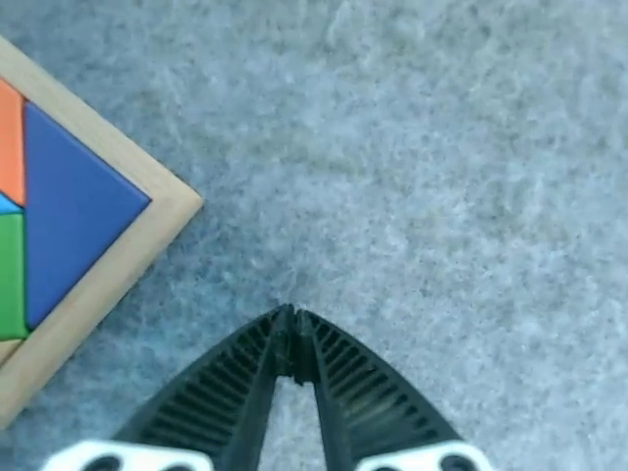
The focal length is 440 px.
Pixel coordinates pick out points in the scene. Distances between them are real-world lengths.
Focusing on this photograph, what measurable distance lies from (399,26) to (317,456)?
140mm

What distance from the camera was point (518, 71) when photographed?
0.151 meters

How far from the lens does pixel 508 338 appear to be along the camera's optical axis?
0.139 m

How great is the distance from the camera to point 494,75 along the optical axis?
150 millimetres

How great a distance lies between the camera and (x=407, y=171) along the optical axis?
14.3 centimetres

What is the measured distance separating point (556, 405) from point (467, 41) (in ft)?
0.399

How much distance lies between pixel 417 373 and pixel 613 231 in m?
0.079

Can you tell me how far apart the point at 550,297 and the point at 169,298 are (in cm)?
11.9

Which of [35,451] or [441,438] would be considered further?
[35,451]

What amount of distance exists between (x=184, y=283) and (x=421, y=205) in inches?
3.05

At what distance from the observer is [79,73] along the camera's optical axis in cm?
14.2

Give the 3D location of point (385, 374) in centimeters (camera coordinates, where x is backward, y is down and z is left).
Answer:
(-9.4, 2.9, -1.3)

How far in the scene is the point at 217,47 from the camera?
5.72 inches

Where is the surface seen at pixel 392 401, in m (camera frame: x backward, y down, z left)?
(-0.088, 0.033, -0.013)

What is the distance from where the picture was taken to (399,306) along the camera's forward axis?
0.137m

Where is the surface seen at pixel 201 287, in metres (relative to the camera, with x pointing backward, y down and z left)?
(-0.134, 0.016, 0.038)

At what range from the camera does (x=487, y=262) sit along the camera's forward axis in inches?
5.55

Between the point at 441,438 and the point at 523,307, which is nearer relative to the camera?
the point at 441,438

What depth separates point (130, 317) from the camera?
0.435 feet

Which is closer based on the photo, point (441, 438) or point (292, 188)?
point (441, 438)

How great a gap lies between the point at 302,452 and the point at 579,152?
130 millimetres
